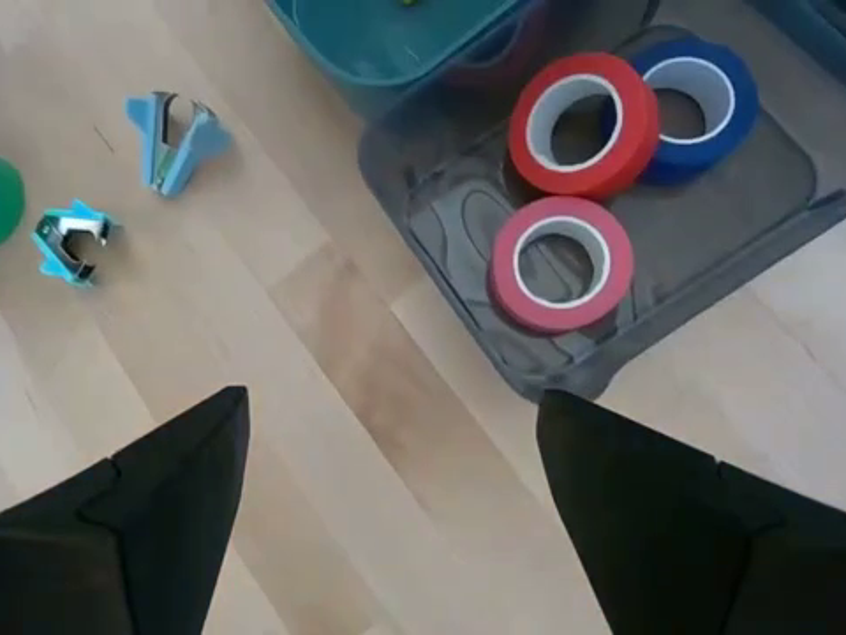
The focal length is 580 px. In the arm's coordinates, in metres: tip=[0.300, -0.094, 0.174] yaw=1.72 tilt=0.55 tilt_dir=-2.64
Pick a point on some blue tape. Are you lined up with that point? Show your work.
Blue tape: pixel (686, 62)
Spot straight below the gripper: (444, 406)
Offset right in the picture ≈ 0.116 m
Offset up in the picture ≈ 0.158 m
Picture right, in the arm's axes = (cos(yaw), sin(yaw)) = (cos(1.72), sin(1.72)) = (-0.149, 0.989)
Picture up, in the arm's axes = (-sin(yaw), cos(yaw)) = (-0.989, -0.149)
Move = offset right × picture right + offset up × picture up = 0.116 × (-0.149, 0.989) + 0.158 × (-0.989, -0.149) = (-0.174, 0.091) m
Goal = tip + move = (0.300, -0.094) + (-0.174, 0.091) = (0.126, -0.003) m
Distance to move = √((-0.174)² + 0.091²) = 0.196 m
Lined up (within 0.02 m)? 0.196 ≥ 0.02, so no
